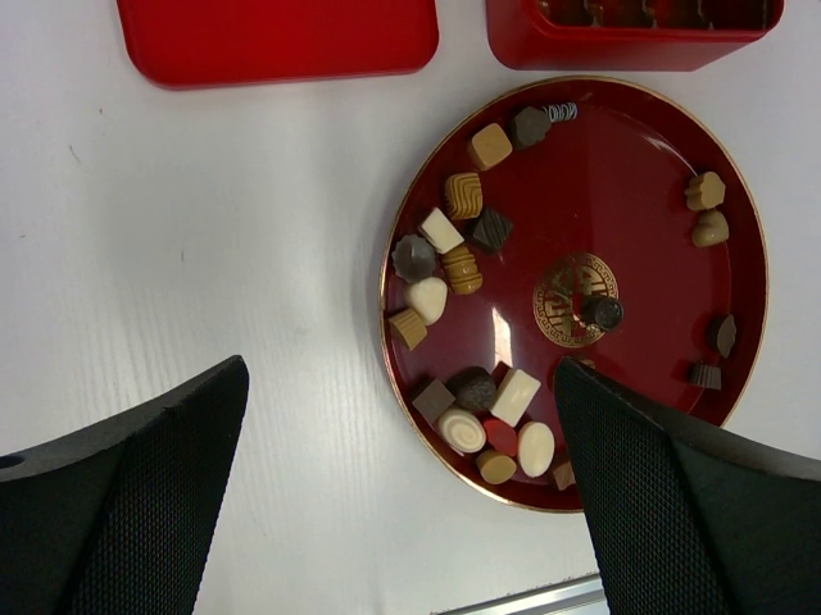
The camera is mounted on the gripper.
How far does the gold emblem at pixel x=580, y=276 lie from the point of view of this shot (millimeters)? 366
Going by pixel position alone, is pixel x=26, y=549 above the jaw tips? no
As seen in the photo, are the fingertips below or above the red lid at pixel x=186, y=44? below
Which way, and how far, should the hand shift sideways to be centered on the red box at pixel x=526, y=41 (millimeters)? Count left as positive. -77
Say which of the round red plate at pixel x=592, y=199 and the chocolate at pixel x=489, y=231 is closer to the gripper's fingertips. chocolate
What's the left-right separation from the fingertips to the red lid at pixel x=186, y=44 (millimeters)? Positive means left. 127
